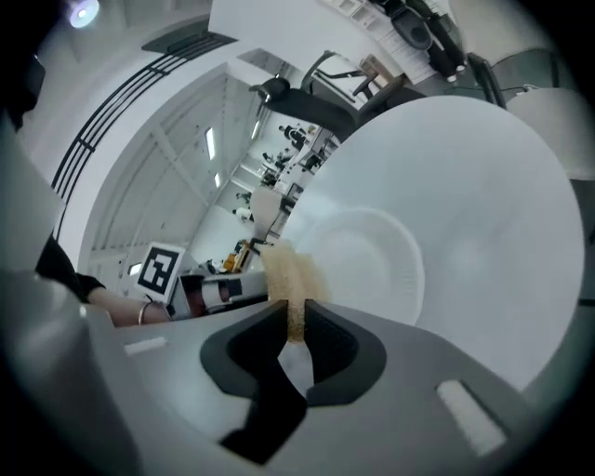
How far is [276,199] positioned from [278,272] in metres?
0.88

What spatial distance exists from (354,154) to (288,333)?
12.14 inches

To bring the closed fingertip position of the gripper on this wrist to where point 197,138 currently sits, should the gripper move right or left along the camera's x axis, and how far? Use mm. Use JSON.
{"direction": "left", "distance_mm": 2143}

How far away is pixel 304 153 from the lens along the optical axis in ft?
6.00

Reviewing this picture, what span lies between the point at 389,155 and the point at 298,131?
83.15 inches

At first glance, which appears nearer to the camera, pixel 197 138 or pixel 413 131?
pixel 413 131

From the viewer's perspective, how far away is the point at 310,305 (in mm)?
94

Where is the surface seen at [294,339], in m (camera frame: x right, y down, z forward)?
(-0.003, 0.086, 0.099)

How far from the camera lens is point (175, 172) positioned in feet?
7.35

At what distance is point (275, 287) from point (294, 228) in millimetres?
270

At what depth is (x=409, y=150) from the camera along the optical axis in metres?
0.14

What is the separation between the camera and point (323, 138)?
1.80 metres

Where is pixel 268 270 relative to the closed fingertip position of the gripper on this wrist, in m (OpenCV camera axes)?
(-0.018, -0.023, 0.008)

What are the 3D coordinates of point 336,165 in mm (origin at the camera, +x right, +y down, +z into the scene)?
(88, -160, 306)

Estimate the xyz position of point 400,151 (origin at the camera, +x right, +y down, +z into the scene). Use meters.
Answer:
(0.137, -0.112, 0.149)

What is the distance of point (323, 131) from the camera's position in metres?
1.78

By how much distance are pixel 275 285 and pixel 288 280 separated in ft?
0.04

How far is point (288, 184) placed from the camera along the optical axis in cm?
159.2

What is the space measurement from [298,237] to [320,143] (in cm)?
195.7

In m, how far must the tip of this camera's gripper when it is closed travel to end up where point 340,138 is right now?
0.78

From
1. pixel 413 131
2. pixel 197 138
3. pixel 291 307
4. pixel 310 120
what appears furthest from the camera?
pixel 197 138

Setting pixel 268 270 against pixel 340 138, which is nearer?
pixel 268 270

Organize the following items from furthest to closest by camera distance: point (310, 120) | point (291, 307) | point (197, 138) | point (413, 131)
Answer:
point (197, 138) > point (310, 120) > point (413, 131) > point (291, 307)

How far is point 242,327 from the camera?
0.210 ft

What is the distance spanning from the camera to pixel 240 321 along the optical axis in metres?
0.07
